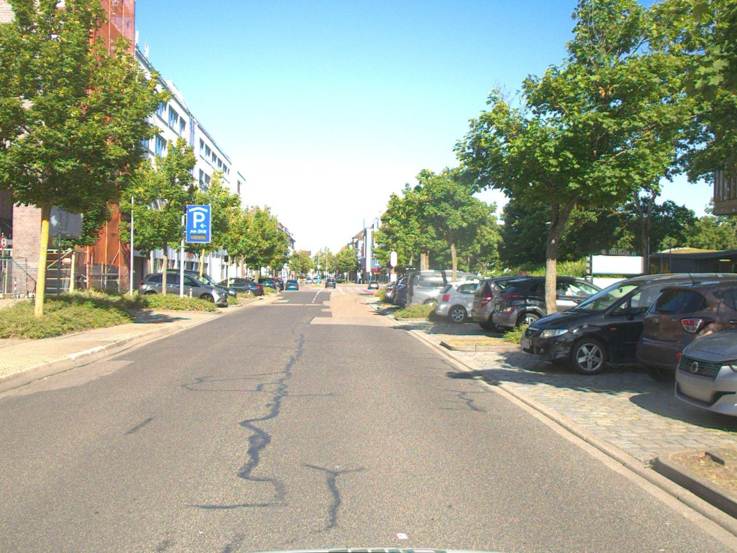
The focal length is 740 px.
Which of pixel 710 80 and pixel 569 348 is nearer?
pixel 710 80

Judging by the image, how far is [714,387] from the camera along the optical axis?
798cm

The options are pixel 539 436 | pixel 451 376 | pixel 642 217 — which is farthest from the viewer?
pixel 642 217

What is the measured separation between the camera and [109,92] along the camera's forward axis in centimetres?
1789

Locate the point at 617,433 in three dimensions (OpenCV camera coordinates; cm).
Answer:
(253, 152, 761)

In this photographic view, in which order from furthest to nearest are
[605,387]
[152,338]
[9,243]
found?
[9,243], [152,338], [605,387]

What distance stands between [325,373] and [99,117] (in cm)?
846

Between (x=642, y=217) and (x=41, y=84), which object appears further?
(x=642, y=217)

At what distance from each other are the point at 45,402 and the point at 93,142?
8.53 metres

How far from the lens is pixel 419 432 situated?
24.6 ft

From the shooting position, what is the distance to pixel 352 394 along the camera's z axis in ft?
32.3

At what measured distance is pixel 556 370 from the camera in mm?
12879

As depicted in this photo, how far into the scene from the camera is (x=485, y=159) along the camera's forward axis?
17.4 m

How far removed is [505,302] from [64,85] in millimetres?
11893

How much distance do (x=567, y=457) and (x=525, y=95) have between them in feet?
34.4

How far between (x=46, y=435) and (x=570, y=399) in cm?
621

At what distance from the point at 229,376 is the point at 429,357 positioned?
5.24 meters

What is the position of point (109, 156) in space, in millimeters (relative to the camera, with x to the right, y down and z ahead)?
(-5772, -2547, 16428)

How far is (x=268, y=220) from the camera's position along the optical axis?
2886 inches

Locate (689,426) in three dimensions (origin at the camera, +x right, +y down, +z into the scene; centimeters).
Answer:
(342, 151, 802)

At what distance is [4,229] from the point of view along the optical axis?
35476 mm

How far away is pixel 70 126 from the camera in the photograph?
15.7 meters

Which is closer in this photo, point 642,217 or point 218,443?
point 218,443
